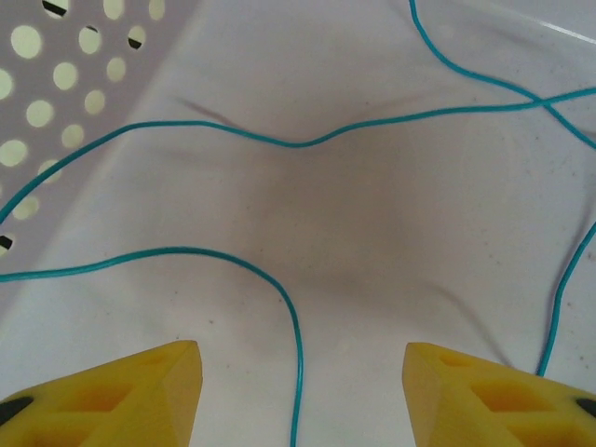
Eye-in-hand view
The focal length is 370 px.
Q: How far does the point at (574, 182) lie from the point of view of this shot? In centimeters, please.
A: 13.6 centimeters
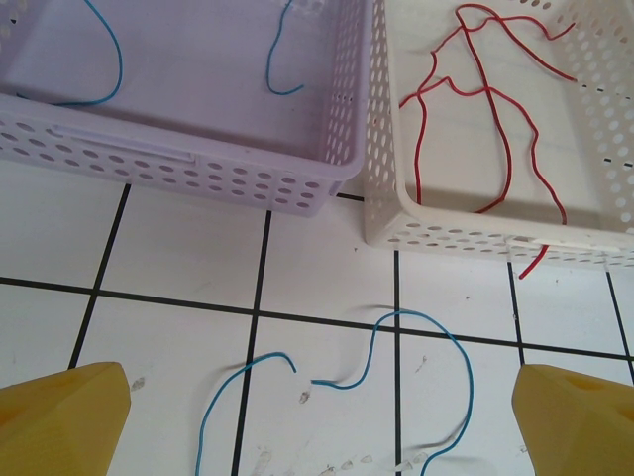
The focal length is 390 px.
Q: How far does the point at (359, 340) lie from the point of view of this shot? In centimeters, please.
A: 26.6 centimeters
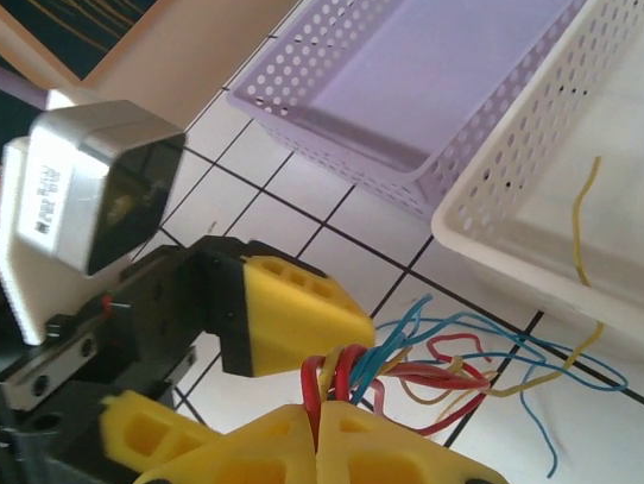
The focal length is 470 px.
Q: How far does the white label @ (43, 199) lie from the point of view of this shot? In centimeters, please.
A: 12.2 centimeters
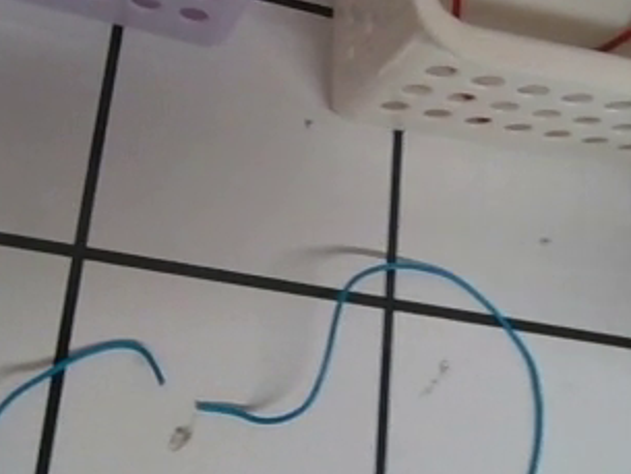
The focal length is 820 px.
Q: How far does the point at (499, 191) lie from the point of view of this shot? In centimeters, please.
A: 29.3 centimeters
